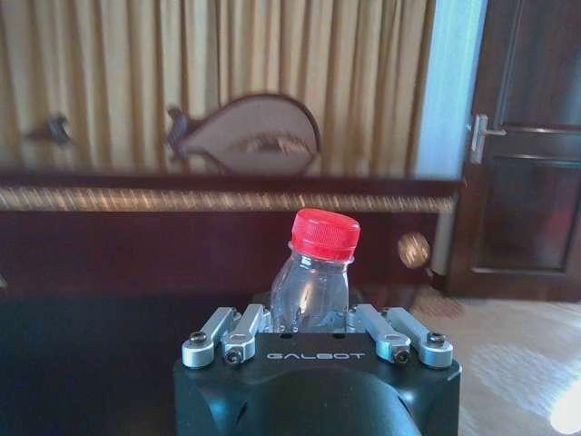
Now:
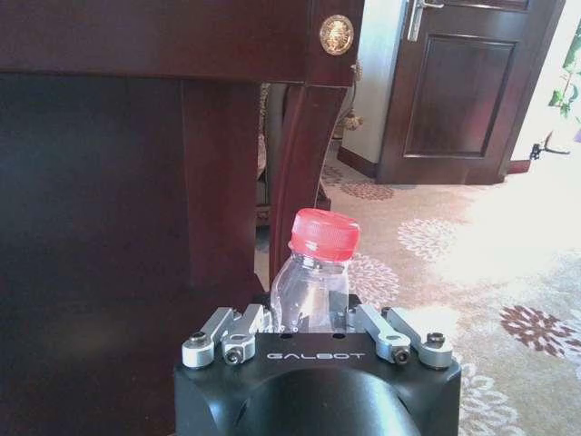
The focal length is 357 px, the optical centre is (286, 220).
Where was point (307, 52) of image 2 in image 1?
[387, 263]
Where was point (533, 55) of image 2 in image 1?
out of view
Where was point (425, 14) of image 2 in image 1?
[487, 140]
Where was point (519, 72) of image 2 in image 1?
out of view
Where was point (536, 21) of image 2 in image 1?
out of view
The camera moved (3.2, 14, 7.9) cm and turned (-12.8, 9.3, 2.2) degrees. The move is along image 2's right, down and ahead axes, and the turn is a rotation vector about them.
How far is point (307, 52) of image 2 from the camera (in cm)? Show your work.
In image 1: (387, 263)
Lens distortion: small
Without the rotation = (387, 263) rotated by (12.8, -9.3, -2.2) degrees = (326, 180)
Shift in y = 180 - 52 = 128 px
Pixels from centre = 180 - 220 = -40 px
Depth = (focal length · move down - pixels from centre · move ahead) / shift = (357 · 14 - (-40) · 7.9) / 128 = (4998 - (-316)) / 128 = 5314 / 128 = 41.5 cm
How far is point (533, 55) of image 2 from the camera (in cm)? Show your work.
In image 1: out of view, so can't triangulate
Depth by eye ≈ 169.2 cm
